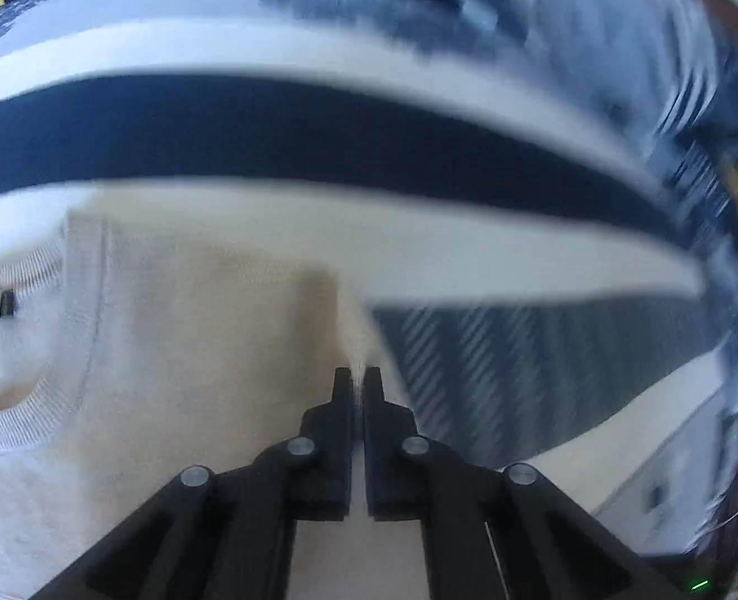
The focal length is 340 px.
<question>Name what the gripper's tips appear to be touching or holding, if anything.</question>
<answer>Apparently the edge of a cream garment</answer>
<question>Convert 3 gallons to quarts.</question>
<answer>12 quarts</answer>
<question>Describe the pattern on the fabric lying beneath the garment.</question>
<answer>It has broad dark navy and white stripes.</answer>
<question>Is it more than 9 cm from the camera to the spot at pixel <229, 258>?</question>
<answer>Yep.</answer>
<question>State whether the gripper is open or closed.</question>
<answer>Closed, or very nearly so</answer>
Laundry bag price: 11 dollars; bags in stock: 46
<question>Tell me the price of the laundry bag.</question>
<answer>The laundry bag costs 11 dollars.</answer>
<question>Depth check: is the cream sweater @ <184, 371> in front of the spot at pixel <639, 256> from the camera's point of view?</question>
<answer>Yep.</answer>
